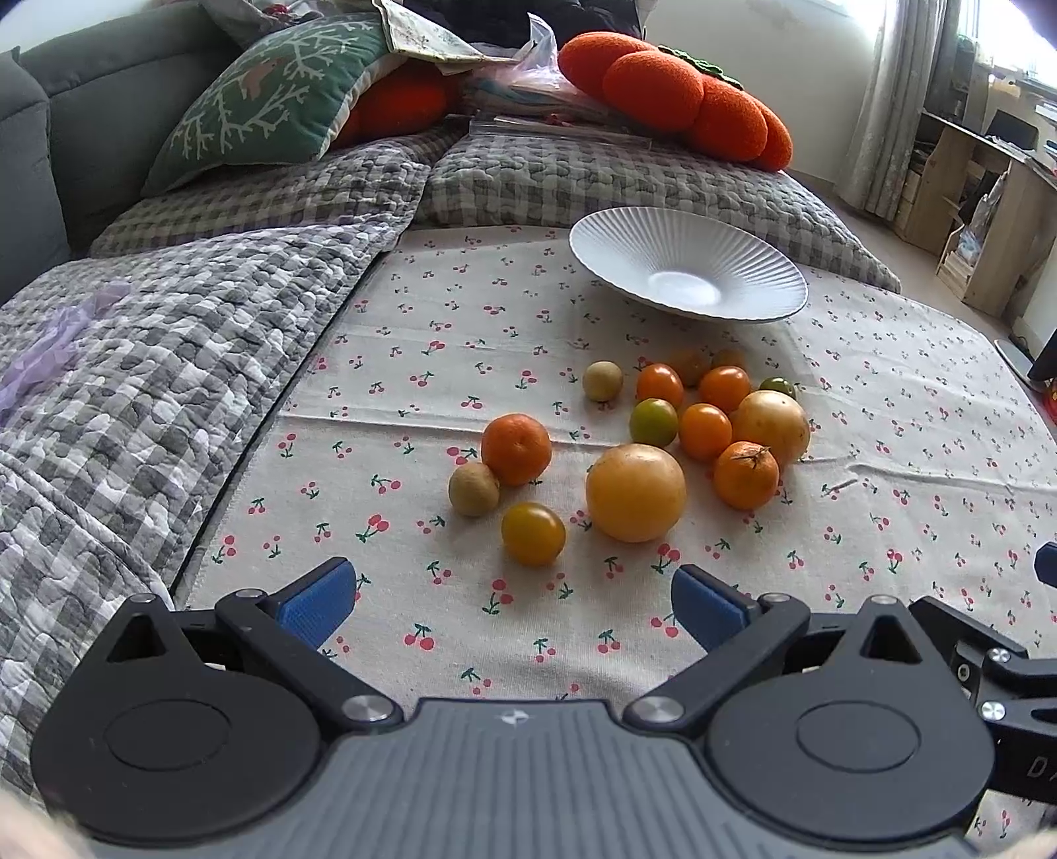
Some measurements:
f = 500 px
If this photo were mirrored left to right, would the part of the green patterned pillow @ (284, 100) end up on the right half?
yes
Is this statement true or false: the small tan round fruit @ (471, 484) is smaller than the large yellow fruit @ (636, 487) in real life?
true
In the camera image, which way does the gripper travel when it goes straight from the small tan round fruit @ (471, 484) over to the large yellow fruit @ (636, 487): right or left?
right
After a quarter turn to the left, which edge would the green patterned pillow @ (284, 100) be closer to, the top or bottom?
bottom
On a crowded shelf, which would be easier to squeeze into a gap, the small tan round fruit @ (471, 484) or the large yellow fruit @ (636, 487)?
the small tan round fruit
